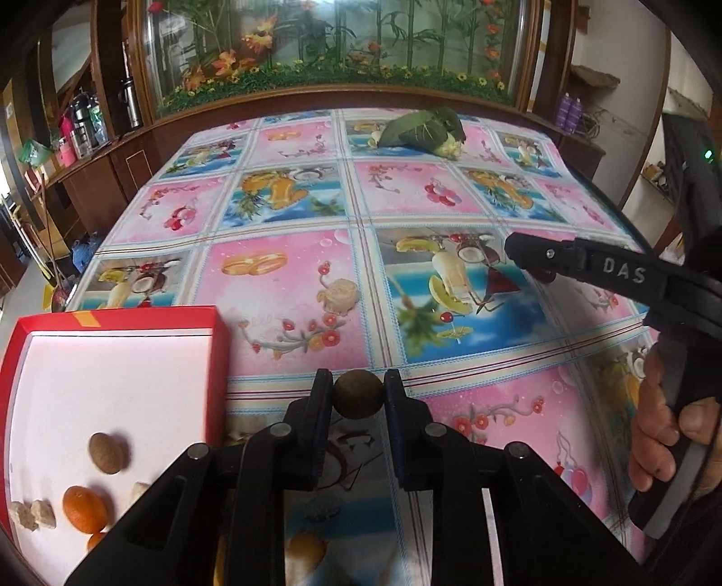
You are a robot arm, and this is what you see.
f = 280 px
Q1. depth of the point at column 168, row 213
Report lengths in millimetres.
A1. ~257 millimetres

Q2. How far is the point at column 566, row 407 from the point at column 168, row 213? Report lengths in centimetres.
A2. ~42.0 centimetres

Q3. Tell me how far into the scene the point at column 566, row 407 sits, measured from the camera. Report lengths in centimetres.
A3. ~14.0 centimetres

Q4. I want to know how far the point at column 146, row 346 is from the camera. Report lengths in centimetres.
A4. ~15.0 centimetres

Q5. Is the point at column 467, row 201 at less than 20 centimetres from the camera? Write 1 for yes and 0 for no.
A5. 0

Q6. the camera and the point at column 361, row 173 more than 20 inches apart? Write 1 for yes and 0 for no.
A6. 0

